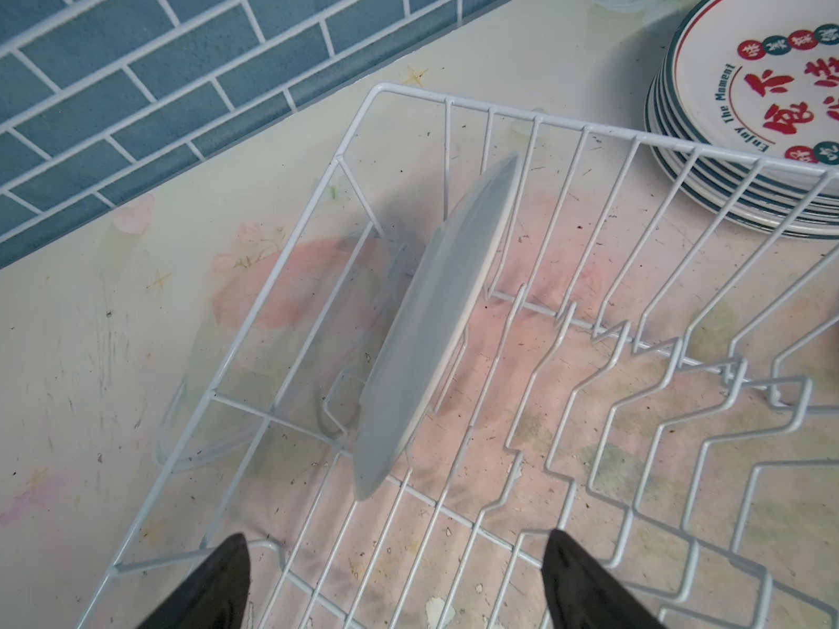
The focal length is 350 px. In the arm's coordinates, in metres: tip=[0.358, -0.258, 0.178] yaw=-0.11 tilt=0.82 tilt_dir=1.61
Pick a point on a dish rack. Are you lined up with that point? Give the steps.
Dish rack: at (444, 575)
Where the gripper would land if it went straight down: (427, 505)
Offset right in the picture ≈ 0.011 m
Offset up in the picture ≈ -0.041 m
Picture right, in the arm's axes = (cos(yaw), sin(yaw)) = (cos(-0.11), sin(-0.11)) = (0.994, -0.110)
Picture up, in the arm's axes = (-sin(yaw), cos(yaw)) = (0.110, 0.994)
Move = offset right × picture right + offset up × picture up = 0.011 × (0.994, -0.110) + (-0.041) × (0.110, 0.994) = (0.006, -0.042) m
Target = tip + move = (0.358, -0.258) + (0.006, -0.042) = (0.364, -0.300) m
Distance to move = √(0.006² + (-0.042)²) = 0.042 m
Lined up (within 0.02 m)? 0.042 ≥ 0.02, so no
